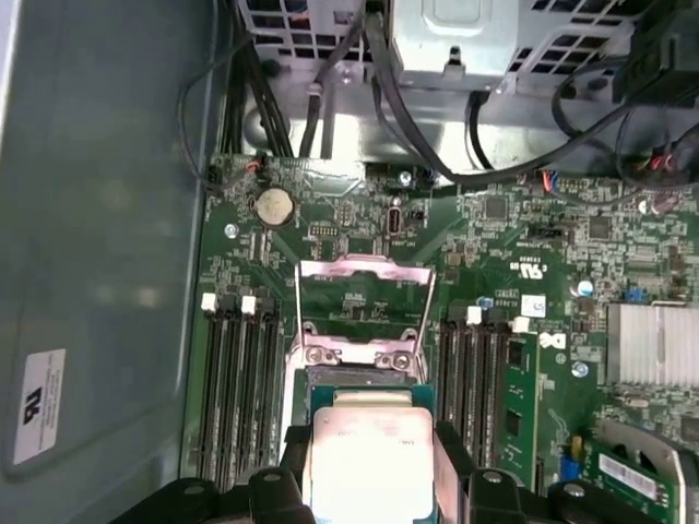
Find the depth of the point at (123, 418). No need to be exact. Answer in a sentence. I'd say 7 inches.
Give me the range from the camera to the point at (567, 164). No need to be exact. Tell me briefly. About 10 inches from the camera.
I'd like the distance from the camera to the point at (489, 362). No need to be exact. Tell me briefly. About 9 inches.
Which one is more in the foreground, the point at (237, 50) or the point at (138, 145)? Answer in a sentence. The nearer one is the point at (138, 145).
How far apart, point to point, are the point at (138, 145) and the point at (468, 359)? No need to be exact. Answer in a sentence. They're about 7 inches apart.
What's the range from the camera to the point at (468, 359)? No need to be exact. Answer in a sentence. The depth is 9 inches.
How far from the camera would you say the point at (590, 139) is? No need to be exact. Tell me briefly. Roughly 9 inches from the viewpoint.
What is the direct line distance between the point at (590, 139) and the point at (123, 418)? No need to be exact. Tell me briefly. Approximately 10 inches.
